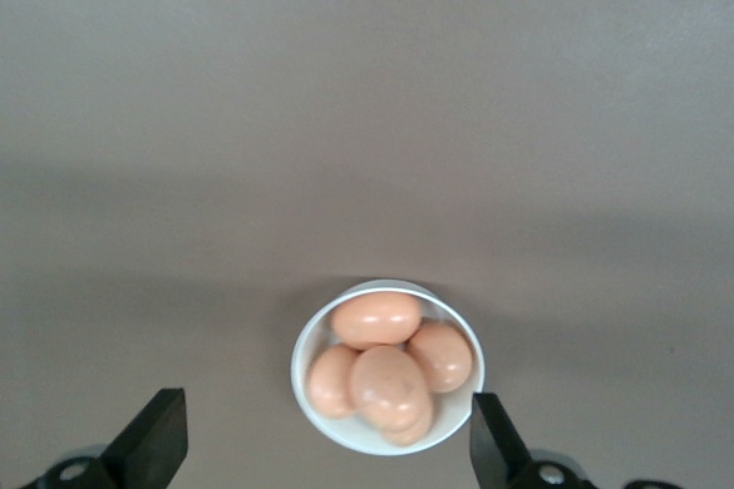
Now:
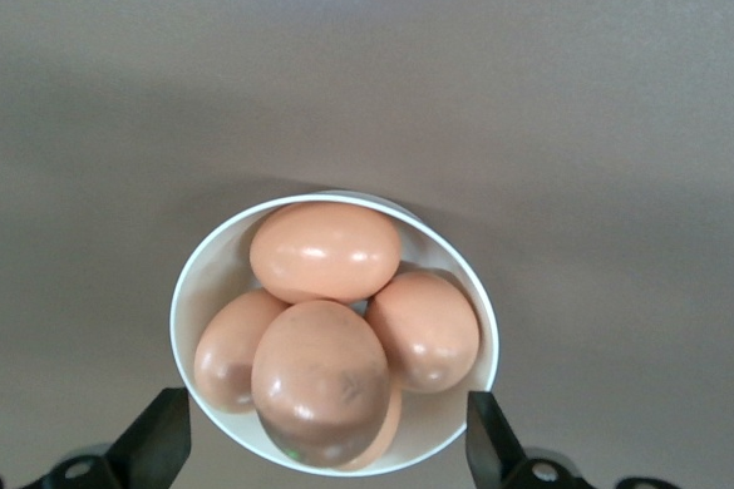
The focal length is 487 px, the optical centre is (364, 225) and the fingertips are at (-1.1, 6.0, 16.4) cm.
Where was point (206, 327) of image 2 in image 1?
[311, 372]
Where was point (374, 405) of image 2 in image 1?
[420, 398]
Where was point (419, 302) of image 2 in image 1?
[435, 340]
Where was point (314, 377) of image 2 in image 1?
[386, 386]
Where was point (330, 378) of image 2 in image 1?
[396, 385]
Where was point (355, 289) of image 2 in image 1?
[398, 336]
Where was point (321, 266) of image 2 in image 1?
[376, 326]
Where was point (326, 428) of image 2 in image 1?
[398, 413]
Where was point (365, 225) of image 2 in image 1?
[398, 299]
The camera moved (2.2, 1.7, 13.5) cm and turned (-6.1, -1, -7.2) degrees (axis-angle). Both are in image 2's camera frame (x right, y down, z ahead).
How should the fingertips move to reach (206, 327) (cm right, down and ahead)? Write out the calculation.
Same point in image 1: (311, 372)
Lens distortion: small
Without the rotation = (311, 372) rotated by (6.1, 1, 7.2) degrees = (306, 310)
Disparity in x = 306 − 206 = 100 px
Pixels from centre = 306 − 364 = -58 px
Depth = (focal length × move right − pixels from centre × move ahead) ÷ disparity = (487 × 2.2 − (-58) × 13.5) ÷ 100 = (1071.4 − (-783)) ÷ 100 = 1854.4 ÷ 100 = 18.5 cm
Right of the camera = (x − centre x) × depth ÷ focal length = (206 − 364) × 18.5 ÷ 487 = -6.0 cm
Down from the camera = (y − centre y) × depth ÷ focal length = (327 − 225) × 18.5 ÷ 487 = 3.9 cm
From the fingertips = (right, down, depth) − fingertips = (-6.0, 3.9, 18.5) − (-1.1, 6.0, 16.4) = (-4.9, -2.1, 2.1) cm
Between the fingers? no
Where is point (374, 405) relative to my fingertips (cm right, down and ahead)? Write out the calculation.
Same point in image 1: (420, 398)
Lens distortion: small
Without the rotation = (420, 398) rotated by (6.1, 1, 7.2) degrees = (408, 348)
Disparity in y = 348 − 405 = -57 px
Pixels from centre = 348 − 225 = 123 px
Depth = (focal length × move down − pixels from centre × move ahead) ÷ disparity = (487 × 1.7 − 123 × 13.5) ÷ (-57) = (827.9 − 1660.5) ÷ (-57) = -832.6 ÷ (-57) = 14.6 cm
Right of the camera = (x − centre x) × depth ÷ focal length = (374 − 364) × 14.6 ÷ 487 = 0.3 cm
Down from the camera = (y − centre y) × depth ÷ focal length = (405 − 225) × 14.6 ÷ 487 = 5.4 cm
From the fingertips = (right, down, depth) − fingertips = (0.3, 5.4, 14.6) − (-1.1, 6.0, 16.4) = (1.4, -0.6, -1.8) cm
Between the fingers? yes
